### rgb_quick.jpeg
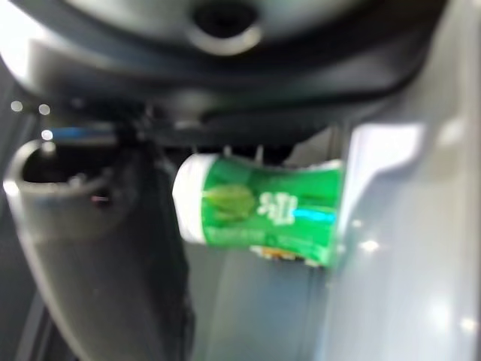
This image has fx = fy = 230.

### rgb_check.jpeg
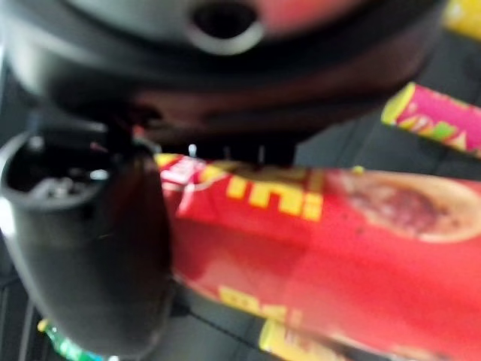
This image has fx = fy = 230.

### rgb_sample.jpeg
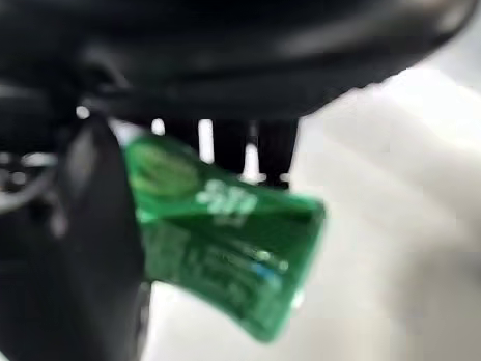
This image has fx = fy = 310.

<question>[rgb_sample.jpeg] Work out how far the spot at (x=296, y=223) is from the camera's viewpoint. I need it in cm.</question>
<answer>Roughly 9.1 centimetres</answer>
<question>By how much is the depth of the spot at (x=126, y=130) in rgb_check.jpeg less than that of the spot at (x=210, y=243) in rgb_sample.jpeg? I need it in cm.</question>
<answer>2.4 centimetres</answer>
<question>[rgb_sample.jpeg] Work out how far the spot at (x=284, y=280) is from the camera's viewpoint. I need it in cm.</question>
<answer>Roughly 8.8 centimetres</answer>
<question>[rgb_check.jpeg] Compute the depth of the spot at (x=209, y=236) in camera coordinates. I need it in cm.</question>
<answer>Roughly 8.2 centimetres</answer>
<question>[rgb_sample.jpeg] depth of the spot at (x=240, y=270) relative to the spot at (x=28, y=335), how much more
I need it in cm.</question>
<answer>Roughly 2.4 centimetres</answer>
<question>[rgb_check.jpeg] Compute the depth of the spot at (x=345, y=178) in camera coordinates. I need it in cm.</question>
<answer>Roughly 8.8 centimetres</answer>
